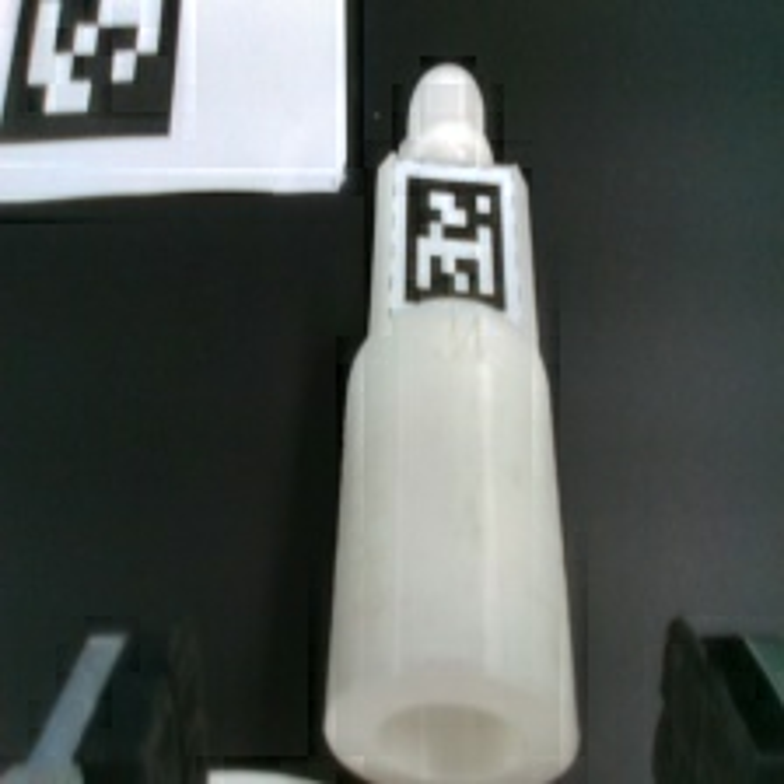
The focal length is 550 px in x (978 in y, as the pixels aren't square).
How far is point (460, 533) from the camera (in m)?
0.090
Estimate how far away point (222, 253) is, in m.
0.149
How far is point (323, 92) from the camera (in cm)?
16.4
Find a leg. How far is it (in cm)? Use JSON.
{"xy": [449, 456], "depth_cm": 9.4}
